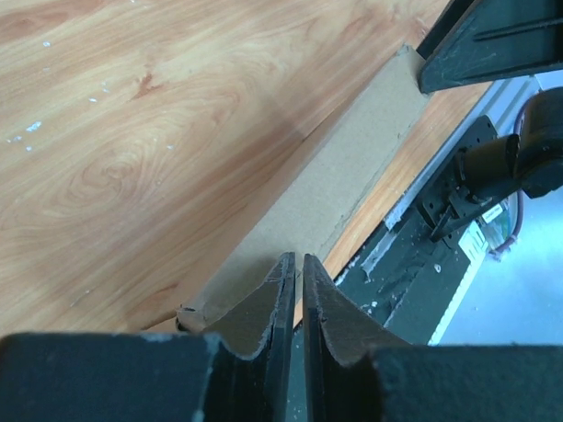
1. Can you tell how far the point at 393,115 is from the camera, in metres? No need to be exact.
0.21 metres
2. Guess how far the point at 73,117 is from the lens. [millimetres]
248 millimetres
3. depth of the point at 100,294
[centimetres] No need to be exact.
24 centimetres
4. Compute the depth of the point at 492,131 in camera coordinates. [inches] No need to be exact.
20 inches
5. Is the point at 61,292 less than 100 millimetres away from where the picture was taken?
no
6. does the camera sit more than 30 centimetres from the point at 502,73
no
